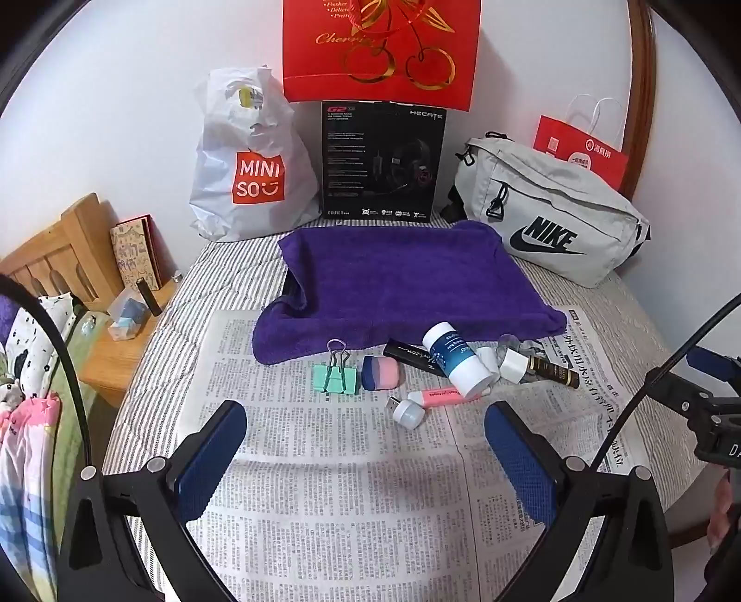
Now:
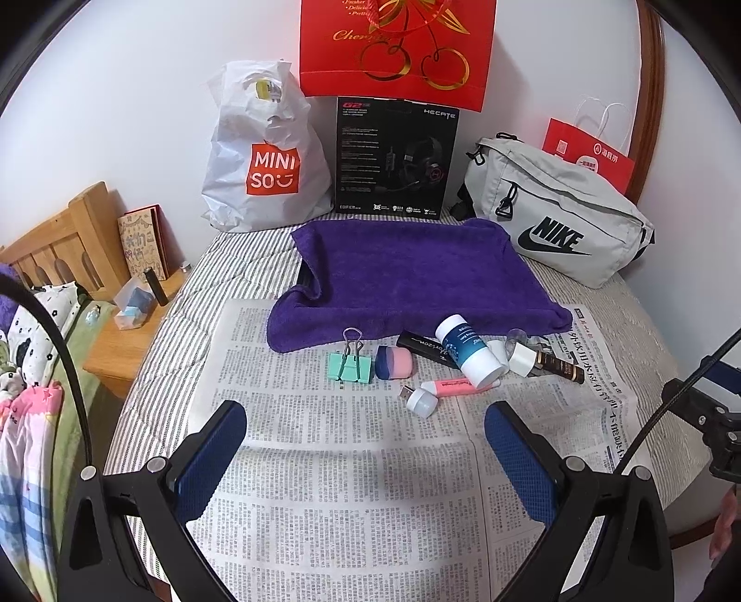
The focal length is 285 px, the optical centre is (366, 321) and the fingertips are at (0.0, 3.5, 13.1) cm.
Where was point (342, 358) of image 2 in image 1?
[327, 369]
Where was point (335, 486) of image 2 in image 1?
[320, 500]
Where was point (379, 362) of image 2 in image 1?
[365, 373]
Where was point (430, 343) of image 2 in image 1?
[418, 352]
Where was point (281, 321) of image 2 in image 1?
[266, 332]
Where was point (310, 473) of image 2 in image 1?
[296, 486]
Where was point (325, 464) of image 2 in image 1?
[310, 477]
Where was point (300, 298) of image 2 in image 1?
[285, 309]
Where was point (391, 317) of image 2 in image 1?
[377, 326]
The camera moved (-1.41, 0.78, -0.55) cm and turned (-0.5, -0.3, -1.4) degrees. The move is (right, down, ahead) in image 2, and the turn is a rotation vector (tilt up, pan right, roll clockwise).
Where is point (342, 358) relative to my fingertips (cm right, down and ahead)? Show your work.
Match in image 1: (327, 369)
Lens distortion: small
With the camera's turn undone = (327, 369) rotated by (0.5, 0.3, 1.4) degrees = (327, 365)
Shift in x = 327 - 342 = -15 px
Pixels from centre = 327 - 366 = -39 px
Depth = (focal length * move right - pixels from centre * move ahead) / shift = (285 * (-1.41) - (-39) * (-0.55)) / (-15) = (-401.85 - 21.45) / (-15) = -423.3 / (-15) = 28.2 cm
Right of the camera = (x - centre x) * depth / focal length = (342 - 366) * 28.2 / 285 = -2.4 cm
Down from the camera = (y - centre y) * depth / focal length = (358 - 321) * 28.2 / 285 = 3.7 cm
Offset = (right, down, depth) - fingertips = (-2.4, 3.7, 28.2) - (0.0, 3.5, 13.1) = (-2.4, 0.2, 15.1) cm
If I closed now, would that point be between the fingertips? no
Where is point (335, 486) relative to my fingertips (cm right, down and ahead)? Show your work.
Match in image 1: (320, 500)
Lens distortion: too large to triangulate
Depth ~ 20.1 cm
Right of the camera ~ -2.5 cm
Down from the camera ~ 13.3 cm
Offset = (right, down, depth) - fingertips = (-2.5, 13.3, 20.1) - (0.0, 3.5, 13.1) = (-2.5, 9.8, 7.0) cm
If I closed now, would that point be between the fingertips? no
